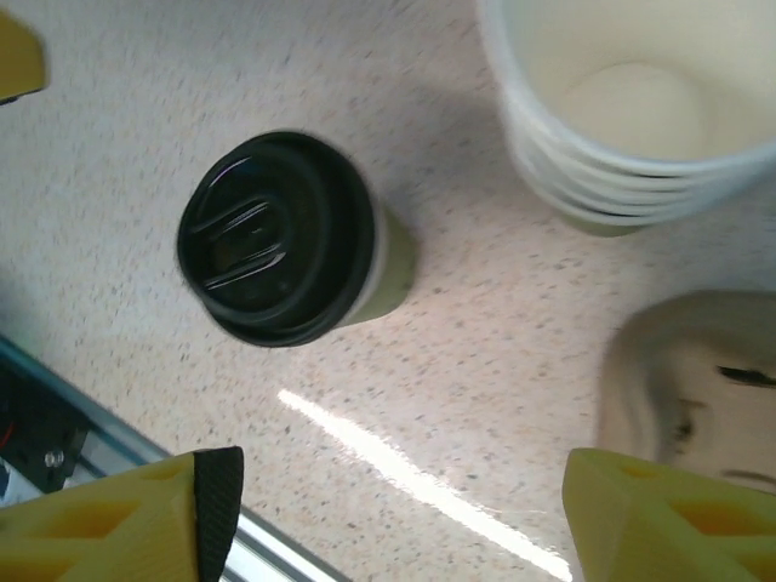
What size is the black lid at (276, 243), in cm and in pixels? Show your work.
Real size ≈ 8.4 cm
Edge pixels: (229, 330), (329, 146)
Size in the image = √((329 − 229)² + (330 − 146)²) = 209 px
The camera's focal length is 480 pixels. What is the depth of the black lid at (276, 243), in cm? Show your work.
Distance = focal length × real size / size in the image = 480 × 8.4 / 209 = 19.3 cm
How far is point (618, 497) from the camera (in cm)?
7.0
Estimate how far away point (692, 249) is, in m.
0.244
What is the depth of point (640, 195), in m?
0.124
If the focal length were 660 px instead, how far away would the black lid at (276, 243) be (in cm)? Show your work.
Distance = focal length × real size / size in the image = 660 × 8.4 / 209 = 26.5 cm
